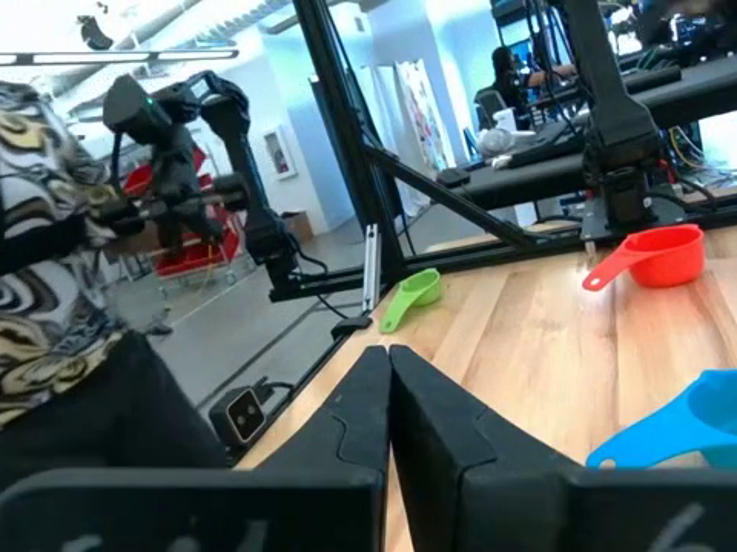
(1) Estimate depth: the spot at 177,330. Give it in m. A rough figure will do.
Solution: 3.74
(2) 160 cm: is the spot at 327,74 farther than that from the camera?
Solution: No.
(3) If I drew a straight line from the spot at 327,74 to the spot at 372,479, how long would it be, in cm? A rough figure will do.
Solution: 78
